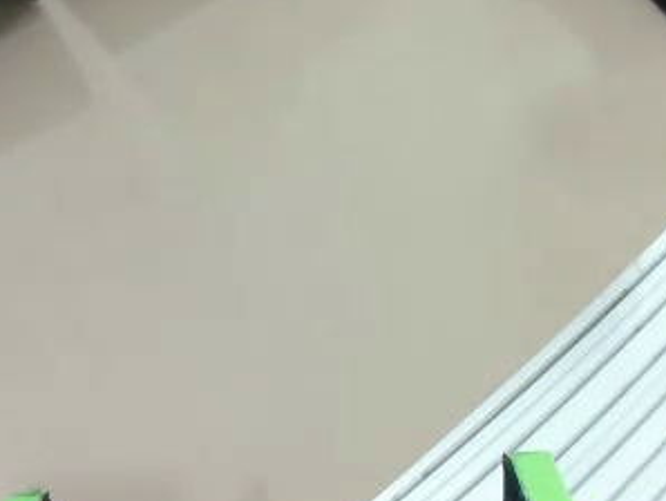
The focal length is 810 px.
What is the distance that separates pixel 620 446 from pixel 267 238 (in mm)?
366

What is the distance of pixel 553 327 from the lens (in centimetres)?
50.0

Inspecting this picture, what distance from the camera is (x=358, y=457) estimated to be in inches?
17.87

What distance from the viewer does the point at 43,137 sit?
46.0cm

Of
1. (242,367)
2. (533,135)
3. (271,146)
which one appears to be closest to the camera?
(242,367)

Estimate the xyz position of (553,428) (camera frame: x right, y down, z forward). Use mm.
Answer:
(179, 142, 631)

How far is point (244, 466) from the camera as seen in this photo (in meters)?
0.439

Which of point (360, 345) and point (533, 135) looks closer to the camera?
point (360, 345)

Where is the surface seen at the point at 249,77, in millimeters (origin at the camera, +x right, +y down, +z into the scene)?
(-51, -108, 497)

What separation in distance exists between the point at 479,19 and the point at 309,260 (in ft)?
0.701

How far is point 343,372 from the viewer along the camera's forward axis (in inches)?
18.27

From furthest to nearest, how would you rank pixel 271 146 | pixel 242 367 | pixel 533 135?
pixel 533 135 > pixel 271 146 > pixel 242 367

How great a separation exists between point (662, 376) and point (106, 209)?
1.589 feet

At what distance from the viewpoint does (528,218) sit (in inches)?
20.26

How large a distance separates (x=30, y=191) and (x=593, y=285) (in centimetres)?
35.6

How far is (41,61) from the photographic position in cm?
47.0

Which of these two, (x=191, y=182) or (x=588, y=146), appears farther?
(x=588, y=146)

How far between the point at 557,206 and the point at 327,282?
165mm

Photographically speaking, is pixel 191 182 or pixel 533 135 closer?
pixel 191 182

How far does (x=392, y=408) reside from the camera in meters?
0.465

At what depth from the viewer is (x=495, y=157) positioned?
1.707 feet

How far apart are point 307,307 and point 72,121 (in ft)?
0.586

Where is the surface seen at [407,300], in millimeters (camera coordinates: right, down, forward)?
(45, 30, 483)
